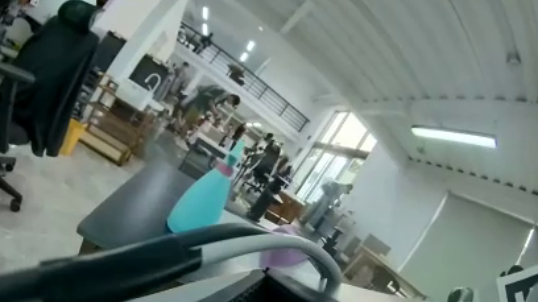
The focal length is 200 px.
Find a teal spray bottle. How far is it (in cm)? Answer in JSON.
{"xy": [201, 205], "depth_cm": 32.6}
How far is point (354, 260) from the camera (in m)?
3.239
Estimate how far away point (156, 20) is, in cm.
216.6
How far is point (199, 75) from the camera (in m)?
4.351
